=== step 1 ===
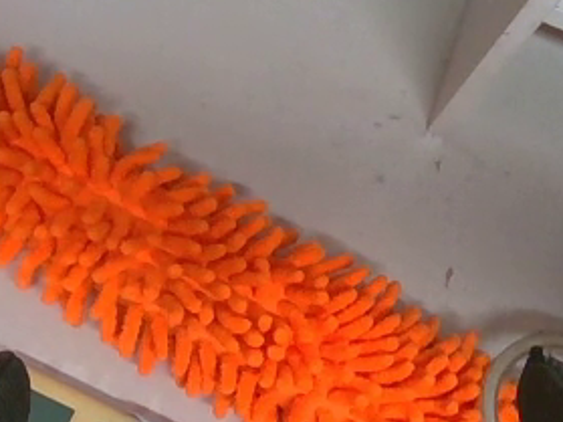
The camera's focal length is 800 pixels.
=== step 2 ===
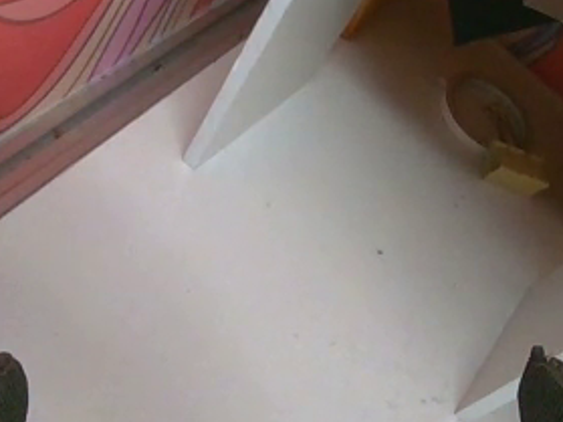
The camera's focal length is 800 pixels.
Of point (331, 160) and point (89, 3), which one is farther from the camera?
point (331, 160)

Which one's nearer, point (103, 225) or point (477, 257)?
point (103, 225)

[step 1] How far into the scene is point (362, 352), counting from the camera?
0.356 m

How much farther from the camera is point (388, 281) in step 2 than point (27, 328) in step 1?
0.178 m

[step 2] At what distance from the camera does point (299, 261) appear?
0.527 m

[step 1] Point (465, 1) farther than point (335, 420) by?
0.122 m

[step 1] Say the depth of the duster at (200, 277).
0.358 m

